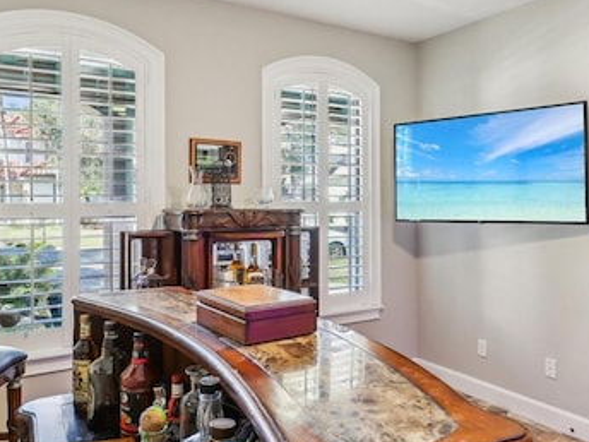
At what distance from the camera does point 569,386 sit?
3469 mm

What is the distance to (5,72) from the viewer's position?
9.32 ft

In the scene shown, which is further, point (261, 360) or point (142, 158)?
point (142, 158)

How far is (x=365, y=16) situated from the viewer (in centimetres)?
382

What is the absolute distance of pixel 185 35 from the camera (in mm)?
3397

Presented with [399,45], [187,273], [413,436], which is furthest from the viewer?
[399,45]

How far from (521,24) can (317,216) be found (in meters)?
1.92

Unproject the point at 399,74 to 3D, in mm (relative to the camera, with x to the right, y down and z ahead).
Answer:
(859, -1203, 4415)

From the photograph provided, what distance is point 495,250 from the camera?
12.8 feet

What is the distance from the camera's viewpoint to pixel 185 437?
4.03 ft

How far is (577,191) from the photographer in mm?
3163

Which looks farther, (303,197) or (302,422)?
(303,197)

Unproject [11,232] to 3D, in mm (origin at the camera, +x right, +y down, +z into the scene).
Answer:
(-1513, 56, 2886)

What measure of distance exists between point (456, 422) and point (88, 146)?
2.73m

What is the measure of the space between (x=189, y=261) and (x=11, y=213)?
3.20ft

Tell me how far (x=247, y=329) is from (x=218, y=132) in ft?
8.35

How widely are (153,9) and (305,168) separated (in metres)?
1.48

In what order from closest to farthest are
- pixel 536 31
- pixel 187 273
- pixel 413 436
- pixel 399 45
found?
pixel 413 436, pixel 187 273, pixel 536 31, pixel 399 45

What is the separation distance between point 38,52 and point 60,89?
0.23 meters

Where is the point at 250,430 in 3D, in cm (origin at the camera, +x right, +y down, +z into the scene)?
(-8, 39, 104)

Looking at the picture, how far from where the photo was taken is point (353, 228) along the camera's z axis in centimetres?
422

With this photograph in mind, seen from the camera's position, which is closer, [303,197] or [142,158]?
[142,158]

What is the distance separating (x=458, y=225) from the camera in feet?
13.7
